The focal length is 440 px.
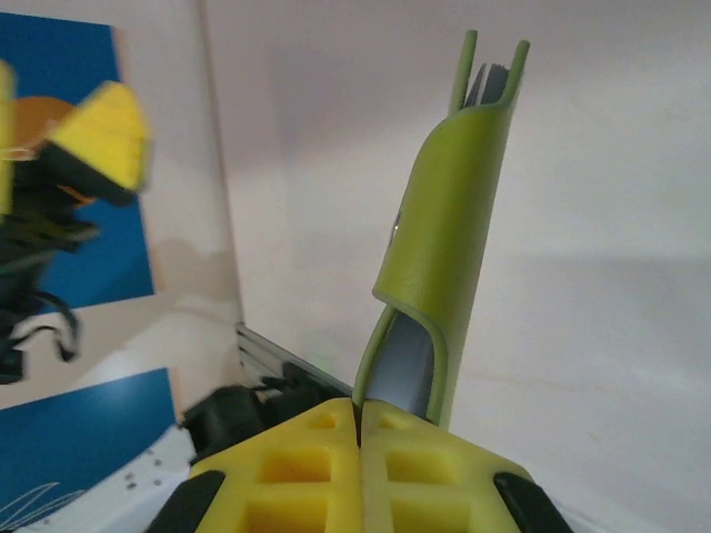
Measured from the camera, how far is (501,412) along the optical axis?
0.292 m

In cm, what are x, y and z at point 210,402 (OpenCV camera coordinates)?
(-14.8, 14.1, 45.1)

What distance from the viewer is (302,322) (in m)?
0.544

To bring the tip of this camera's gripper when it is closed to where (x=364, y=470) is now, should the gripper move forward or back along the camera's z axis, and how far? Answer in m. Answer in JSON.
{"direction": "back", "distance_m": 0.029}

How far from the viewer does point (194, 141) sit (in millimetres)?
729

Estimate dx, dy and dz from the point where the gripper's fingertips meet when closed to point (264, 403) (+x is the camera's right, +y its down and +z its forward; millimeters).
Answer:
(-100, 119, 390)

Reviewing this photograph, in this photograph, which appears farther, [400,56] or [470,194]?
[400,56]

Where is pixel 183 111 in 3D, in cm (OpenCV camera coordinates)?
(-28.0, -25.6, 71.7)

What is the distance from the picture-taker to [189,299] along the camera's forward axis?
73.7 cm

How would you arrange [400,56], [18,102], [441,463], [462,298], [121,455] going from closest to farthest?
1. [441,463]
2. [462,298]
3. [400,56]
4. [18,102]
5. [121,455]

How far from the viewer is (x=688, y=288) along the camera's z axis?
0.618 ft

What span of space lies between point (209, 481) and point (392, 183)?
30.8 centimetres

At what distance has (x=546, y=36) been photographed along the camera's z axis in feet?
0.735

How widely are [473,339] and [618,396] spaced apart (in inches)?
3.81

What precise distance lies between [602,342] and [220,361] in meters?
0.673

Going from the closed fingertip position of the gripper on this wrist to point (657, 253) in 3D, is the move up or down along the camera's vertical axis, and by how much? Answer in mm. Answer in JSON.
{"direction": "up", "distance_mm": 39}

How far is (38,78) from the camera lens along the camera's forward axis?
0.607 meters

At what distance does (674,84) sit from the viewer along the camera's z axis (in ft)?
0.593

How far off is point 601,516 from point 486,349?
0.111 meters

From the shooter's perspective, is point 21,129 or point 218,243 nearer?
point 21,129

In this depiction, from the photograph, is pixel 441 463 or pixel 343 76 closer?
pixel 441 463

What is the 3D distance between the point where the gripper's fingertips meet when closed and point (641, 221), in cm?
17.8

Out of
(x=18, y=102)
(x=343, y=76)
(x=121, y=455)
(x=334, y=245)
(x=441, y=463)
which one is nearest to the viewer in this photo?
(x=441, y=463)

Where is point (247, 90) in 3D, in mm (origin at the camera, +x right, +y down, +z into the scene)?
(-140, -233, 574)

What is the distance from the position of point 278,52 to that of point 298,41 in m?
0.049

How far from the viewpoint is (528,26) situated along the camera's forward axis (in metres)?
0.231

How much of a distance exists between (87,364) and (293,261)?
1.242ft
